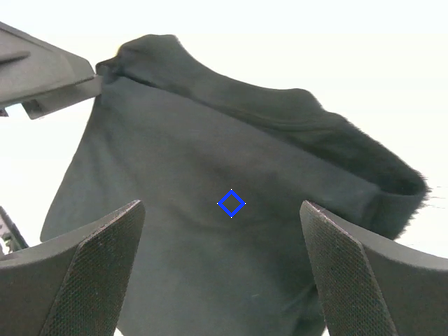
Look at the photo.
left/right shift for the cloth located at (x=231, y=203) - 0.6 centimetres right
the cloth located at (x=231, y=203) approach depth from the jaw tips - 2.4 centimetres
